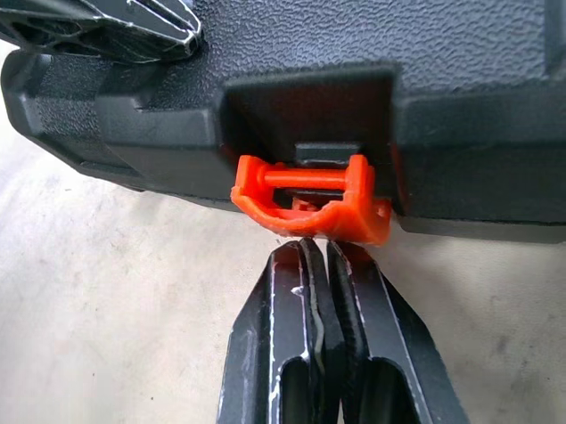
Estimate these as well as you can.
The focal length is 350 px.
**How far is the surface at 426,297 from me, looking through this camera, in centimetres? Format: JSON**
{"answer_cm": 9.4}

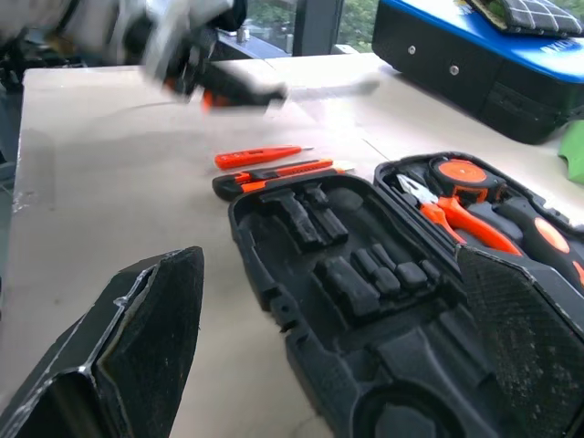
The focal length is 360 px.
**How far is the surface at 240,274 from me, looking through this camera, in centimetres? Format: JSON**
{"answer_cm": 27.1}

